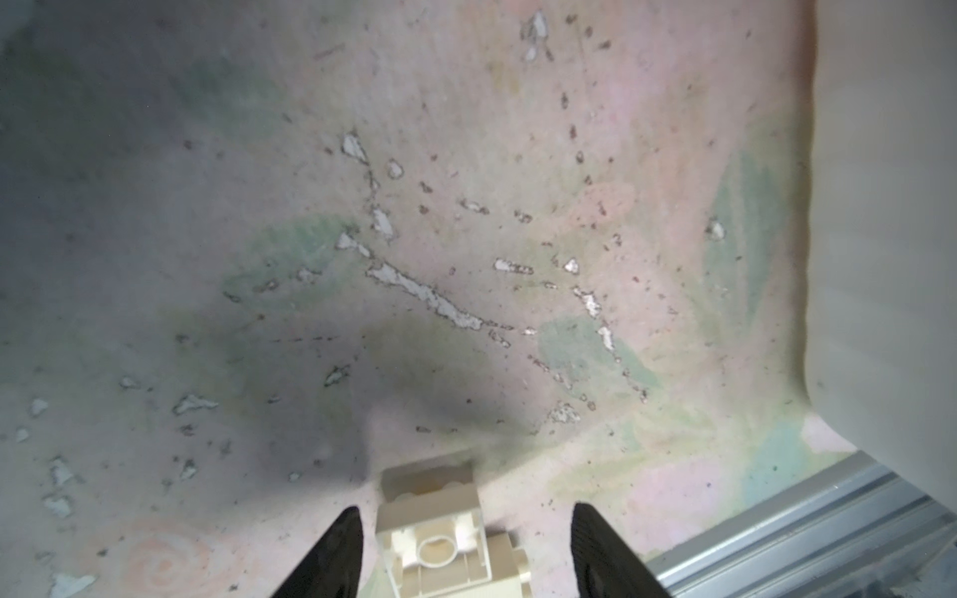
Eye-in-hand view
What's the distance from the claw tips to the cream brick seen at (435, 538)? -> 1.8 cm
